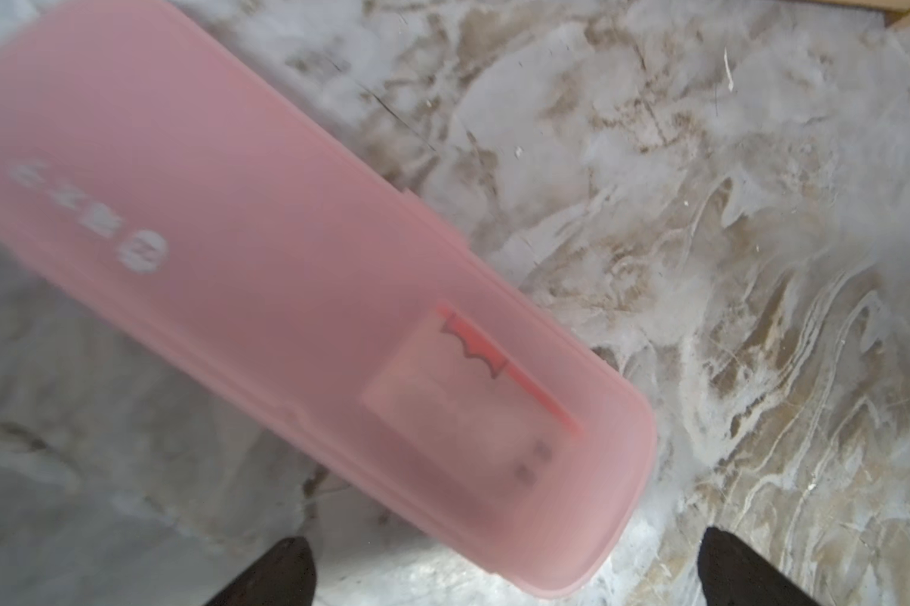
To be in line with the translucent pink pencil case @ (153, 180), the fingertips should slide 10.5 centimeters to the left.
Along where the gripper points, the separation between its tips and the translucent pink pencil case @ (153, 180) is 6.3 centimeters.
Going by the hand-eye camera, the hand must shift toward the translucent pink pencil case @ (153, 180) up.
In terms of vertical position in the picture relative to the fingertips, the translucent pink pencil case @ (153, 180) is further up.
